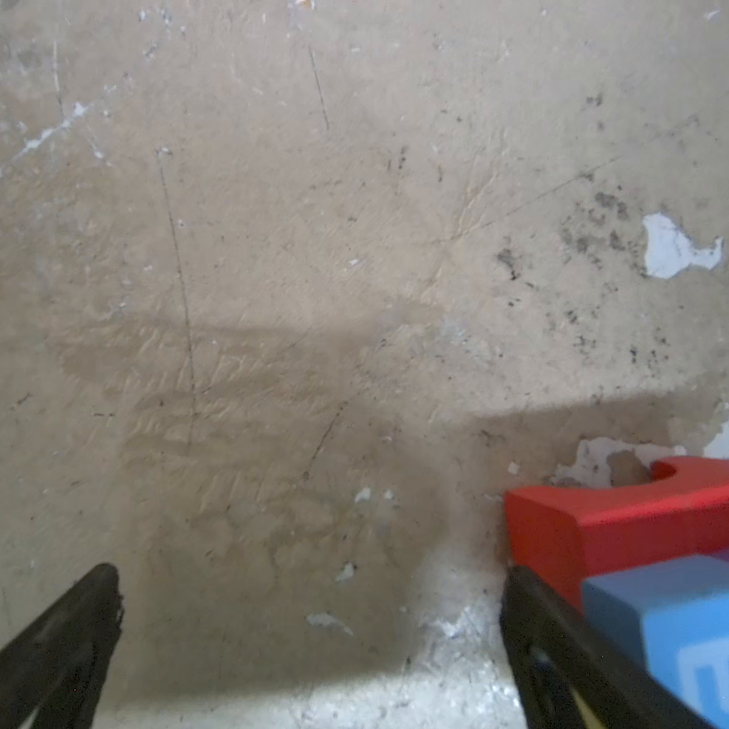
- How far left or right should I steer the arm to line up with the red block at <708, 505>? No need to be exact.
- 9 cm right
